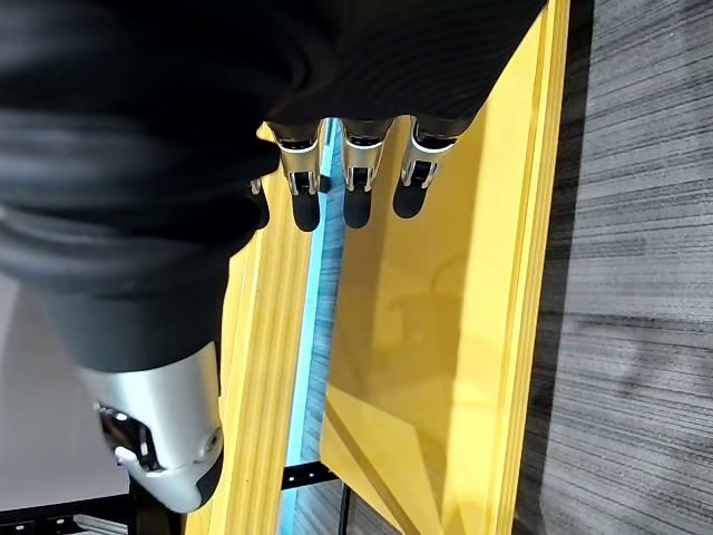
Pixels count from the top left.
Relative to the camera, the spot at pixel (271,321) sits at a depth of 8.9in.
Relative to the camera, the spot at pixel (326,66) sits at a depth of 2.4in.
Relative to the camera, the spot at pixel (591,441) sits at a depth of 18.9in.
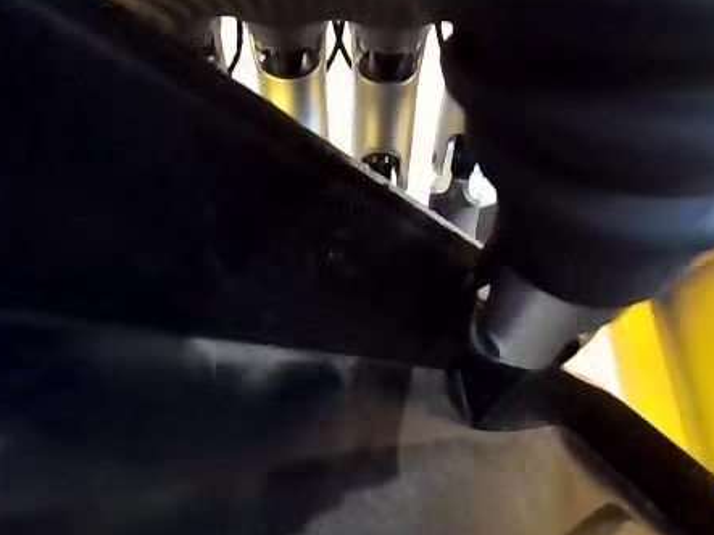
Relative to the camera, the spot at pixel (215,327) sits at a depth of 3.7in.
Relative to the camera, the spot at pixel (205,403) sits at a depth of 3.3in.
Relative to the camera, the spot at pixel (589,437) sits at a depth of 5.5in.
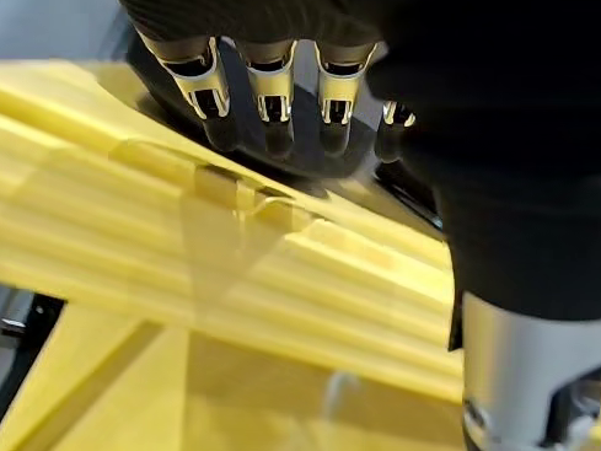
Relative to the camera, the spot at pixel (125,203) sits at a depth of 4.4in.
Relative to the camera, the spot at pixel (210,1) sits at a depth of 3.1in.
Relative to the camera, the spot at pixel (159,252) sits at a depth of 4.5in.
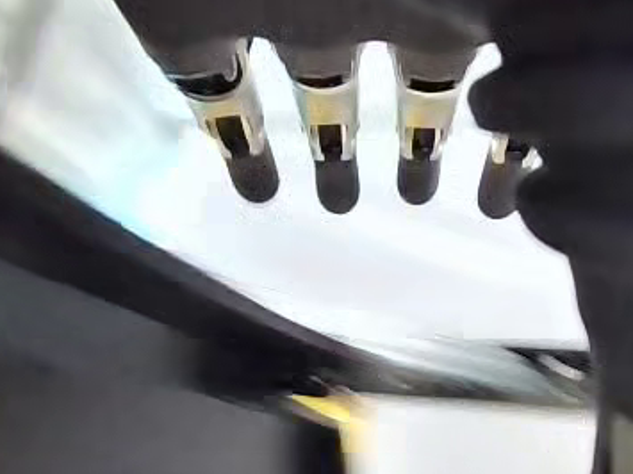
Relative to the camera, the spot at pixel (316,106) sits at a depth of 6.0in.
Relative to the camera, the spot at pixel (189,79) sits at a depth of 4.9in.
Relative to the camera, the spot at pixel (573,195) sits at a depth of 2.4in.
